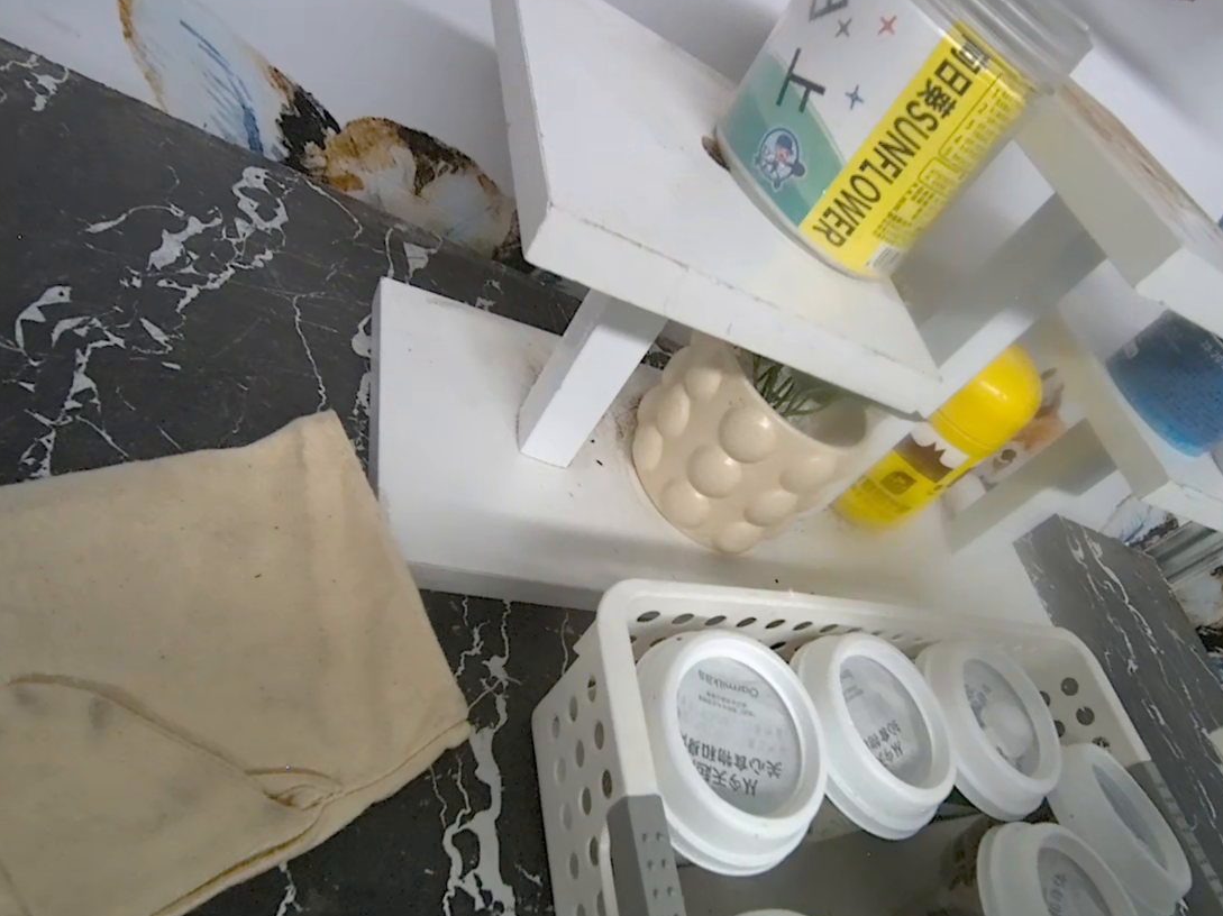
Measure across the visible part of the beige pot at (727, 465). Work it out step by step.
Physical size ≈ 9.6 cm
Opposite edges: (637, 409), (824, 493)
Size in pixels = √((824 − 637)² + (493 − 409)²) = 205 px
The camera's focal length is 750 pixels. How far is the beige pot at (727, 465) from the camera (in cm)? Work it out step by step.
Depth = focal length × physical size ÷ size in pixels = 750 × 9.6 ÷ 205 = 35.1 cm
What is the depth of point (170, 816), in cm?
19.9
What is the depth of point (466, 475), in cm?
31.6
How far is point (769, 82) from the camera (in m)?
0.24
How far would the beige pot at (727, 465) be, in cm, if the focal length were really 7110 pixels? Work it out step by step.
Depth = focal length × physical size ÷ size in pixels = 7110 × 9.6 ÷ 205 = 333.0 cm
